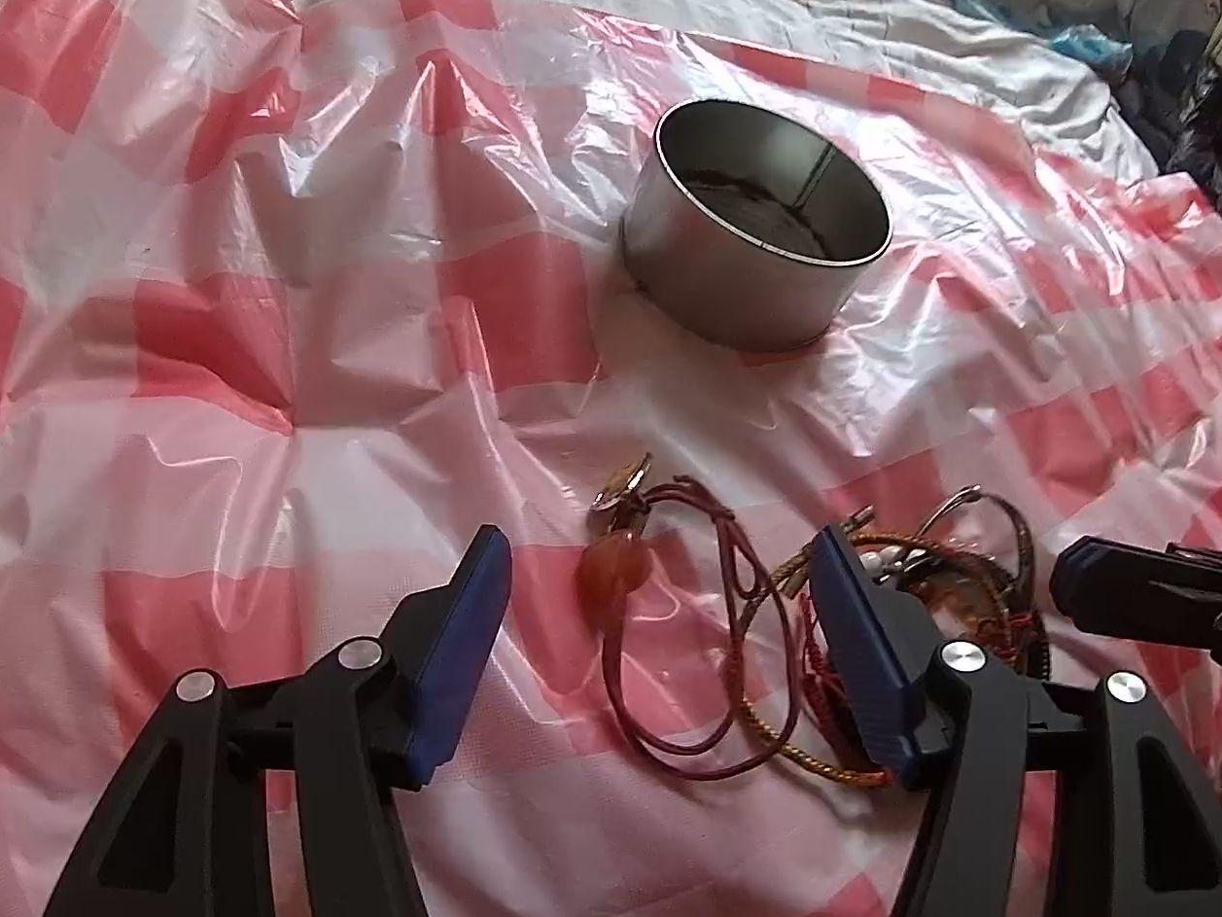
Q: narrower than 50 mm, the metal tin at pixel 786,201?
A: No
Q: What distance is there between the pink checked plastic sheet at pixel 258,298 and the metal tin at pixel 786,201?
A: 227 mm
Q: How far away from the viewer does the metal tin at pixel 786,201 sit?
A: 271 mm
